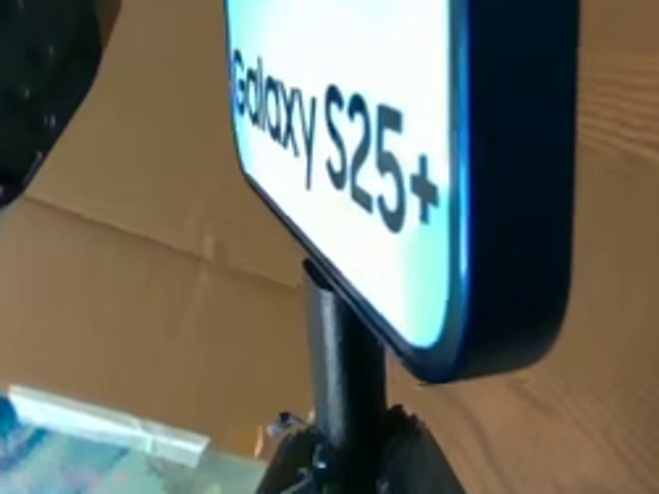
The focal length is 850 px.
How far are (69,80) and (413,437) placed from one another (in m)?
0.17

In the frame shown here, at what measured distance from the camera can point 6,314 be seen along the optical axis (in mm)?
954

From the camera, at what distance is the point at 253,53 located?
0.311ft

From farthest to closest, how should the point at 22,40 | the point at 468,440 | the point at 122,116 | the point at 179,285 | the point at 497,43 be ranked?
the point at 179,285
the point at 122,116
the point at 468,440
the point at 22,40
the point at 497,43

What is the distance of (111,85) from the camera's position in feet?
3.01

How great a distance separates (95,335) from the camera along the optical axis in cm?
98.1

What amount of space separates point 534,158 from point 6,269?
967 millimetres

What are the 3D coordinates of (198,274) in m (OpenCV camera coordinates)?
(-0.151, 0.030, 0.989)

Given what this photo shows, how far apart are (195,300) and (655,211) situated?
22.79 inches

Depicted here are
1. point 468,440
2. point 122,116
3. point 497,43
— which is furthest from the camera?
point 122,116

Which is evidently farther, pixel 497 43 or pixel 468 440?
pixel 468 440

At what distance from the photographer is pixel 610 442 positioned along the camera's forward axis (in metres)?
0.53

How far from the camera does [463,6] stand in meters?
0.05

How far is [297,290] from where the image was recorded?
101.3cm

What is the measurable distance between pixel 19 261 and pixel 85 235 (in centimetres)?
7.6

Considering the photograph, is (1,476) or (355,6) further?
(1,476)

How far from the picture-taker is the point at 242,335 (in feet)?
3.33

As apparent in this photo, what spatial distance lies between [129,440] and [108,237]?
24.1 cm

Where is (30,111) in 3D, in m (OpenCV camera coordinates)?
(-0.079, -0.036, 0.223)

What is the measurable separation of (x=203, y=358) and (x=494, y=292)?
98.4 cm

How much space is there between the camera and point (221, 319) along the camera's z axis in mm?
1007

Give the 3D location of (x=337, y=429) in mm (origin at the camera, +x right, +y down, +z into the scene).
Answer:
(1, 19, 90)

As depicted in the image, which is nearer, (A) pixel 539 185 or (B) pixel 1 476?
(A) pixel 539 185
